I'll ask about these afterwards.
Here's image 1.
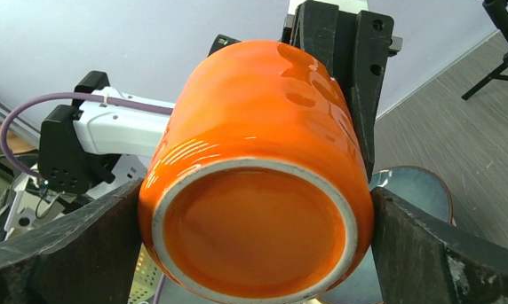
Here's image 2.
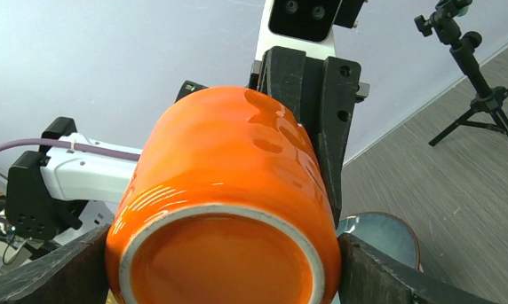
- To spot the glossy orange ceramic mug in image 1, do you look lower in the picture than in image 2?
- No
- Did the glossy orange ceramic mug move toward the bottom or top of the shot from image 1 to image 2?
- Bottom
